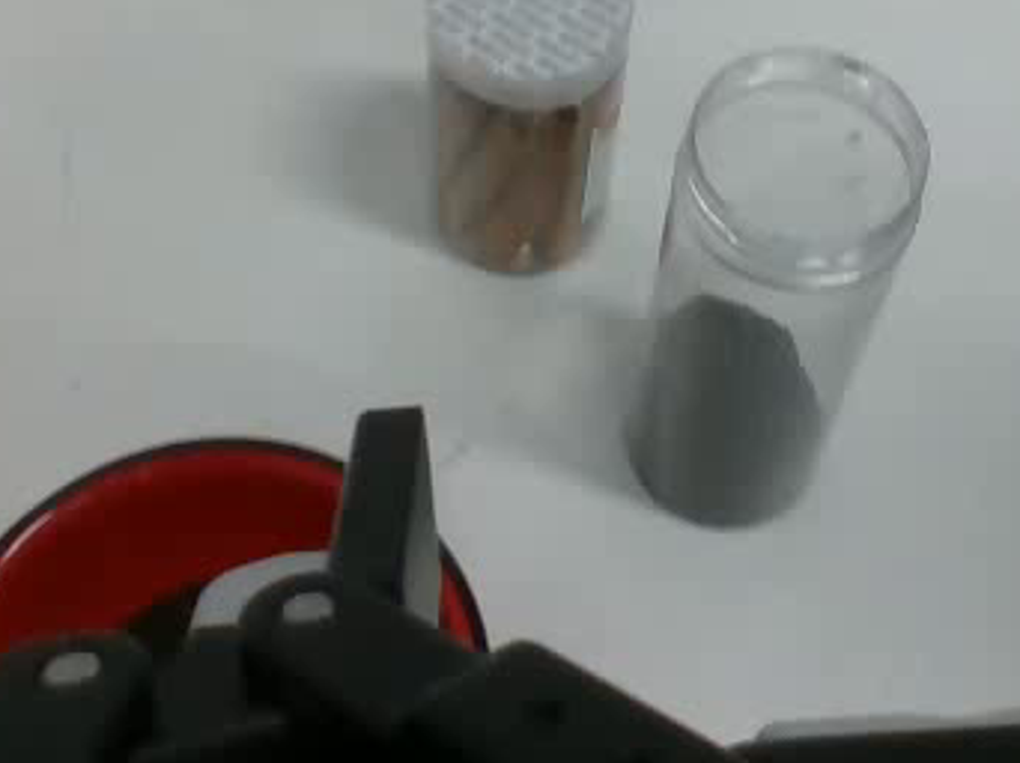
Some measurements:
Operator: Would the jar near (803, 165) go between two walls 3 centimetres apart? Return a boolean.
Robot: false
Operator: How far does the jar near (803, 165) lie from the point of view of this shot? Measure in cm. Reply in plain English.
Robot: 45.9 centimetres or so.
